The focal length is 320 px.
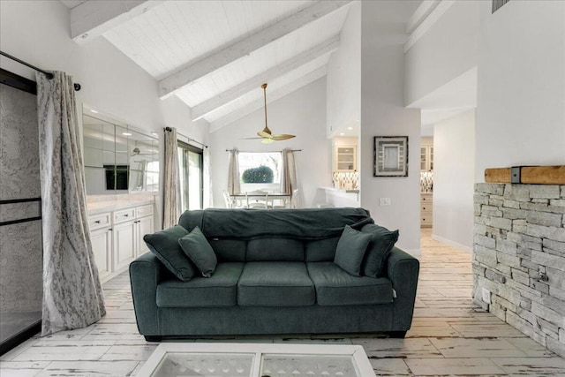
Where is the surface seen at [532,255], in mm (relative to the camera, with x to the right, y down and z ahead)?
(1898, 509, 2457)

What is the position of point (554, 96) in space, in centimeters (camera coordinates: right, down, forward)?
(191, -64, 227)

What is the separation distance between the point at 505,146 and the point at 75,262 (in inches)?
148

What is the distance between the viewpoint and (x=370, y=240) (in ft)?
8.26

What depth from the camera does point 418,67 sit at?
4.50 m

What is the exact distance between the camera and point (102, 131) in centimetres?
362

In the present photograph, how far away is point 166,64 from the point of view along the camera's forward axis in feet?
15.3

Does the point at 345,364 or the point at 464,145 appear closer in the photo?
the point at 345,364

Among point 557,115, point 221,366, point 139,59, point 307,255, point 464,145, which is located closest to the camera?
point 221,366

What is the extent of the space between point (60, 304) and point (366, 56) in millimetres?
4853

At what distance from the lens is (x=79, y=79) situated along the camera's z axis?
124 inches

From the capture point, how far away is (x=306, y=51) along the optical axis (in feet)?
22.0

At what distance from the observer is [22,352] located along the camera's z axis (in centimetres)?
231

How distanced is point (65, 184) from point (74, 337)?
1210mm

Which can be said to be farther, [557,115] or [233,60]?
[233,60]

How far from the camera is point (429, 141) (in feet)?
27.1

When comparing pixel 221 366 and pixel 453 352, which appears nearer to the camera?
pixel 221 366

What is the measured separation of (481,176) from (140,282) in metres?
3.15

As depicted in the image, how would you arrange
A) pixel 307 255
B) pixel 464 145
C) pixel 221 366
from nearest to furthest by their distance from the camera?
pixel 221 366 → pixel 307 255 → pixel 464 145

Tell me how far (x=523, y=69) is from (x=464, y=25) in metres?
1.27

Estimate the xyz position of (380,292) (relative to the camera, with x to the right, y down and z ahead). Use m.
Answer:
(0.71, 0.75, 2.35)

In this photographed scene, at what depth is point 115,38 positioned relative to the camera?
3691 mm

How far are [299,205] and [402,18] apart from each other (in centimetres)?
506
